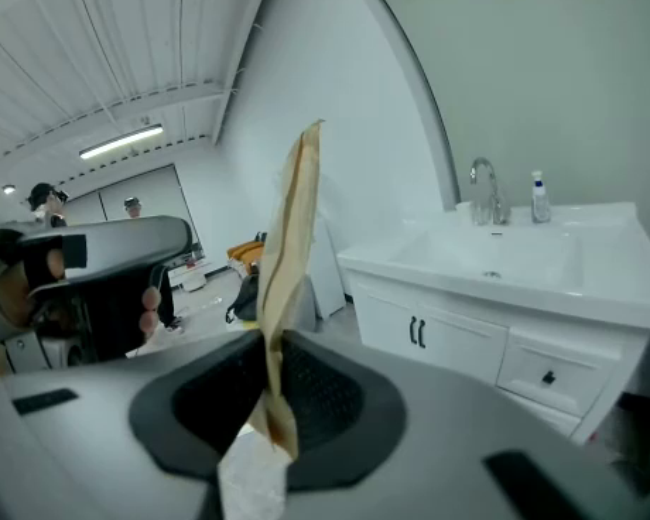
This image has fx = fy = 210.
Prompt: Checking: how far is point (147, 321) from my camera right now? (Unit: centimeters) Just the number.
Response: 12

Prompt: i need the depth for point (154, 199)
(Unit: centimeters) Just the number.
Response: 314

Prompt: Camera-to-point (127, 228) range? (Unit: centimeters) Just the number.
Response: 9

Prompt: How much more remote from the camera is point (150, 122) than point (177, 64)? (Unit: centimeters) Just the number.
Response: 74

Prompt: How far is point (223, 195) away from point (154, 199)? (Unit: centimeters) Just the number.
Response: 138

